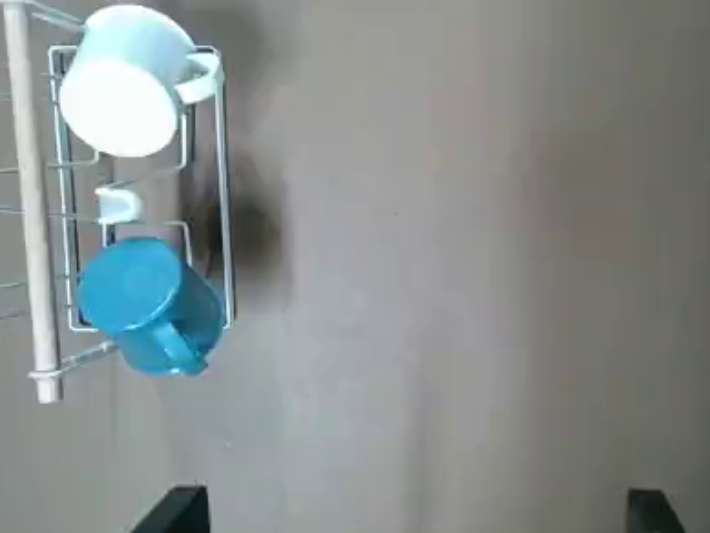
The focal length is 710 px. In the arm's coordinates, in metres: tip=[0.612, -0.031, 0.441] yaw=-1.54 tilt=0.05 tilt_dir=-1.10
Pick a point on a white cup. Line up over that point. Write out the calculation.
White cup: pixel (132, 79)
Spot straight below the gripper: (434, 276)
Gap right in the picture ≈ -0.172 m
Gap up in the picture ≈ 0.134 m
Picture right, in the arm's axes = (cos(yaw), sin(yaw)) = (cos(-1.54), sin(-1.54)) = (0.031, -1.000)
Picture up, in the arm's axes = (-sin(yaw), cos(yaw)) = (1.000, 0.031)
Move = gap right * picture right + gap up * picture up = -0.172 * (0.031, -1.000) + 0.134 * (1.000, 0.031) = (0.129, 0.176) m
New position = tip + move = (0.612, -0.031) + (0.129, 0.176) = (0.741, 0.145) m
Length of the move = sqrt(0.129^2 + 0.176^2) = 0.218 m
Lined up before the move (within 0.02 m)? 0.218 >= 0.02, so no
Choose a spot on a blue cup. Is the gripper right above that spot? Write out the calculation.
Blue cup: pixel (150, 305)
Spot straight below the gripper: (434, 276)
Gap right in the picture ≈ -0.170 m
Gap up in the picture ≈ 0.001 m
Picture right, in the arm's axes = (cos(yaw), sin(yaw)) = (cos(-1.54), sin(-1.54)) = (0.031, -1.000)
Picture up, in the arm's axes = (-sin(yaw), cos(yaw)) = (1.000, 0.031)
Move = gap right * picture right + gap up * picture up = -0.170 * (0.031, -1.000) + 0.001 * (1.000, 0.031) = (-0.004, 0.170) m
New position = tip + move = (0.612, -0.031) + (-0.004, 0.170) = (0.608, 0.139) m
Length of the move = sqrt((-0.004)^2 + 0.170^2) = 0.170 m
Lined up (within 0.02 m)? 0.170 >= 0.02, so no
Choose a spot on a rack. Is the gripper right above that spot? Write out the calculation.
Rack: pixel (31, 187)
Spot straight below the gripper: (434, 276)
Gap right in the picture ≈ -0.229 m
Gap up in the picture ≈ 0.073 m
Picture right, in the arm's axes = (cos(yaw), sin(yaw)) = (cos(-1.54), sin(-1.54)) = (0.031, -1.000)
Picture up, in the arm's axes = (-sin(yaw), cos(yaw)) = (1.000, 0.031)
Move = gap right * picture right + gap up * picture up = -0.229 * (0.031, -1.000) + 0.073 * (1.000, 0.031) = (0.066, 0.231) m
New position = tip + move = (0.612, -0.031) + (0.066, 0.231) = (0.678, 0.200) m
Length of the move = sqrt(0.066^2 + 0.231^2) = 0.240 m
Lined up (within 0.02 m)? 0.240 >= 0.02, so no
